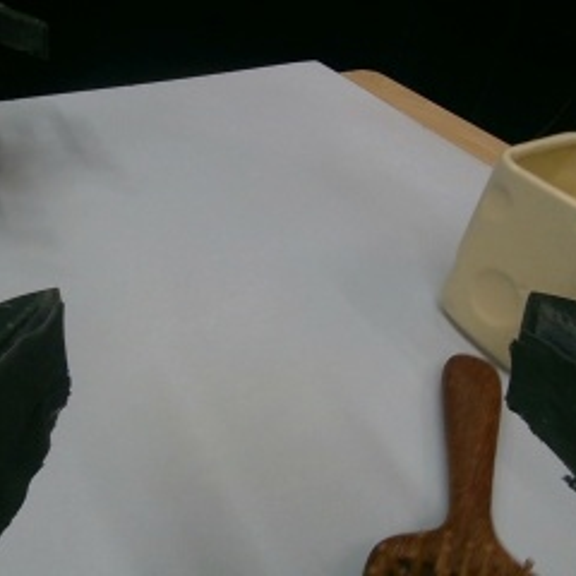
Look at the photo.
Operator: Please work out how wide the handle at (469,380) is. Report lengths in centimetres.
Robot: 2.2cm
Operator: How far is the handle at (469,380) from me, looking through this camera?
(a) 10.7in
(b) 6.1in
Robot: a
